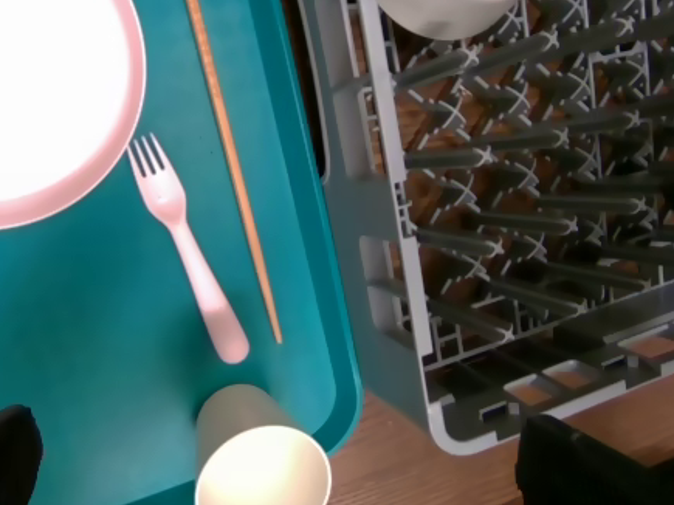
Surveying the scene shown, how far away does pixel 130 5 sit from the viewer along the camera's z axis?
268 mm

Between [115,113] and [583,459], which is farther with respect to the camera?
[115,113]

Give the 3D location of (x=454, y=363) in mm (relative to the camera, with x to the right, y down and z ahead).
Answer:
(86, 82, 384)

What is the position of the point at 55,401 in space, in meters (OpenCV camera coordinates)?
(-0.180, 0.095, 0.301)

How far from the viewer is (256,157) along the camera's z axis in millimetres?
326

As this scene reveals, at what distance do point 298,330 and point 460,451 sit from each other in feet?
0.423

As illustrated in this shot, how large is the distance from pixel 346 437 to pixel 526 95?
285 millimetres

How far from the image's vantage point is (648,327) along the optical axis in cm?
39.1

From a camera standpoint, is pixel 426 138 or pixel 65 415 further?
pixel 426 138

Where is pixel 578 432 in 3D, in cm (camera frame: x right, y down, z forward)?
(4.0, 3.0, 8.8)

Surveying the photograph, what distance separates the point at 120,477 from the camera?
12.74 inches

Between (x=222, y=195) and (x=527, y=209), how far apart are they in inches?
9.09

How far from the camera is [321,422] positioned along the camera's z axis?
1.225ft

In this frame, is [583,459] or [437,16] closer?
[583,459]

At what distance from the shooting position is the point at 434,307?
37.1cm

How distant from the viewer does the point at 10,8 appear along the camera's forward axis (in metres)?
0.259

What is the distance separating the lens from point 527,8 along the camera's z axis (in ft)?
1.233

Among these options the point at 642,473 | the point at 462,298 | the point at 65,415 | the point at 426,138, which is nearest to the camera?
the point at 642,473

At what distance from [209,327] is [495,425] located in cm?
18.7

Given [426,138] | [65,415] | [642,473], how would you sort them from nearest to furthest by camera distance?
[642,473]
[65,415]
[426,138]

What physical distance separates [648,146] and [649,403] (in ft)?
0.786

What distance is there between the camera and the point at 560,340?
404mm

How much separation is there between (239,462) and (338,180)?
0.174 meters
